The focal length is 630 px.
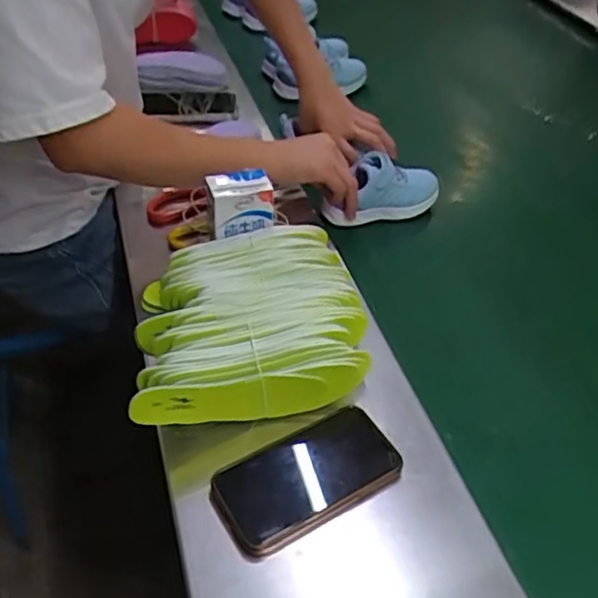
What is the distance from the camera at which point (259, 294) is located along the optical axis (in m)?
0.60

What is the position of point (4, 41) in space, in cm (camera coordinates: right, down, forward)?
(-24.2, -21.2, 52.0)

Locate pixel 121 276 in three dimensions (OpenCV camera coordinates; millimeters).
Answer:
(-228, -29, 809)

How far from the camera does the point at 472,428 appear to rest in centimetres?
59.8

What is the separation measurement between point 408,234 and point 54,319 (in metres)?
0.49

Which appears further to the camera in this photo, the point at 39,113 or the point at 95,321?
the point at 95,321

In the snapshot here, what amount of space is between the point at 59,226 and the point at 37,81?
0.24 metres

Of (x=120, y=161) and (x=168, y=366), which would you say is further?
(x=120, y=161)

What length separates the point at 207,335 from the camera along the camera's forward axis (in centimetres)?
55.0

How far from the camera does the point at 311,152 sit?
2.672ft

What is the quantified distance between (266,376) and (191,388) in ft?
0.20

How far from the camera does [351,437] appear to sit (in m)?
0.56

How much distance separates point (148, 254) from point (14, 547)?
0.70 metres

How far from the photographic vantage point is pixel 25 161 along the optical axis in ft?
2.38

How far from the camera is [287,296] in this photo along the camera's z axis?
1.953 ft

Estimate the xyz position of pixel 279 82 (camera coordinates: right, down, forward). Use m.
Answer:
(-0.035, -0.387, 1.132)

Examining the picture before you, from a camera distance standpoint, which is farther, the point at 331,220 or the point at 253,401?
the point at 331,220

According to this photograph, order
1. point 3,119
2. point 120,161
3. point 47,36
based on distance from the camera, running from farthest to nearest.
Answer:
point 120,161 → point 3,119 → point 47,36

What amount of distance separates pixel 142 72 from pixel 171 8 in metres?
0.24

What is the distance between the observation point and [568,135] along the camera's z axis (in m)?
1.01

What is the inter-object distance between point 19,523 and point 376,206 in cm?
96.0

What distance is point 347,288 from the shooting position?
0.62 meters

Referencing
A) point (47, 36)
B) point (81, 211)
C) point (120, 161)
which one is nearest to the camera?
point (47, 36)
